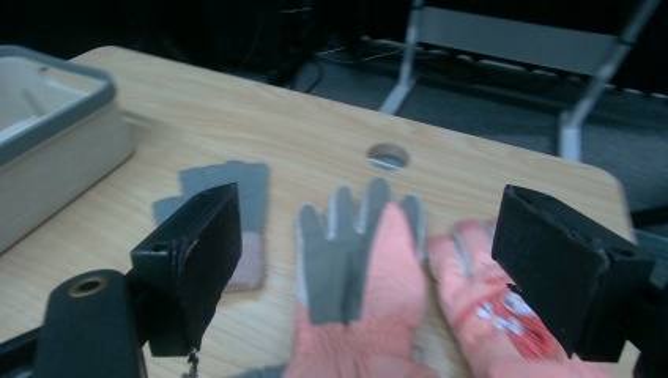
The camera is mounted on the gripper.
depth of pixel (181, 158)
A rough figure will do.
Somewhere near 39 cm.
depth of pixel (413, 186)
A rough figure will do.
Somewhere near 37 cm.
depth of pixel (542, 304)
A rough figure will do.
Somewhere near 8 cm.
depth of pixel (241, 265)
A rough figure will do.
Somewhere near 28 cm.
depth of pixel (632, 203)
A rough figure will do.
Somewhere near 117 cm.
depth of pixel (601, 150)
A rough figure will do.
Somewhere near 138 cm.
